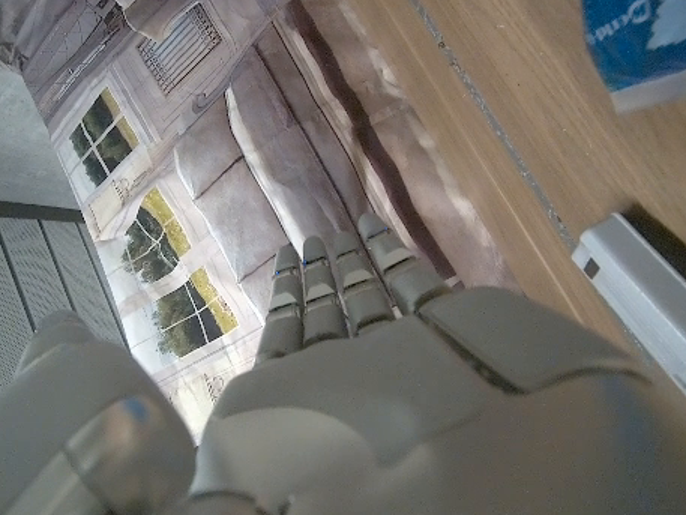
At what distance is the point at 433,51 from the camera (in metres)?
0.414

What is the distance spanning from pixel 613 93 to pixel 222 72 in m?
0.727

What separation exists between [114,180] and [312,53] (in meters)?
0.588

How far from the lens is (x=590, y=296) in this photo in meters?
0.382

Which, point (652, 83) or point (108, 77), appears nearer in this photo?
point (652, 83)

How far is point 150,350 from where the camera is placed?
754 millimetres

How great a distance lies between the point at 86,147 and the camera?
0.802 meters

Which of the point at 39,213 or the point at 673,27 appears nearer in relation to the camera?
the point at 673,27

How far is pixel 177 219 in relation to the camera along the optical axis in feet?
2.248

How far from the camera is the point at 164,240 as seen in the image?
74.2 centimetres

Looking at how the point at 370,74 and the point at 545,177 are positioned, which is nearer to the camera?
the point at 545,177

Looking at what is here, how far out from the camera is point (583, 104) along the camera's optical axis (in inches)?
9.34

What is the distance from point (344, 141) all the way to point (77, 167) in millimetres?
749

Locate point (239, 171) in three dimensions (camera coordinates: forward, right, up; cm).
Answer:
(64.0, -20.9, 15.7)

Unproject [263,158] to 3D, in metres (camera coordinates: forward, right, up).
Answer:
(0.631, -0.157, 0.176)

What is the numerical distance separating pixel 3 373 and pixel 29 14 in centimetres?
109.1

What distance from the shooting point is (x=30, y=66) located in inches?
34.16
